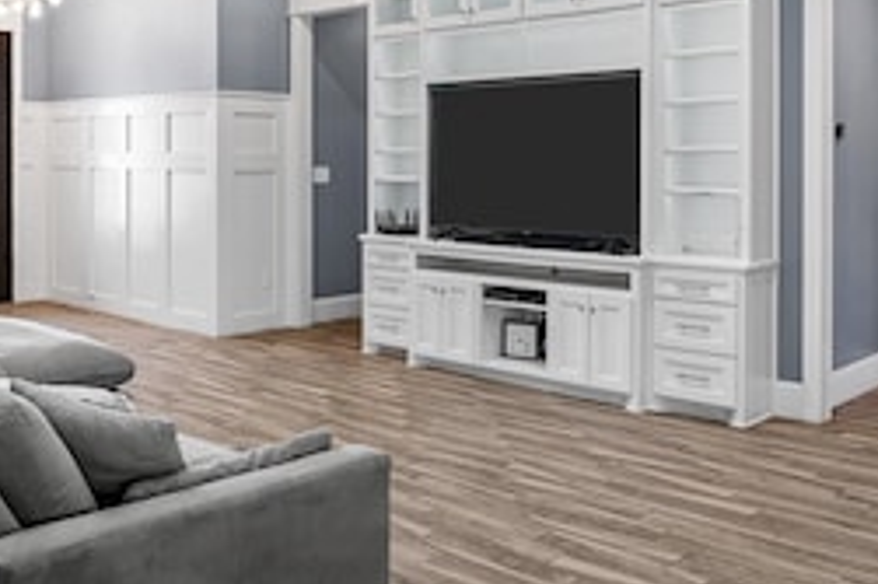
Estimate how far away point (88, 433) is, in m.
2.359
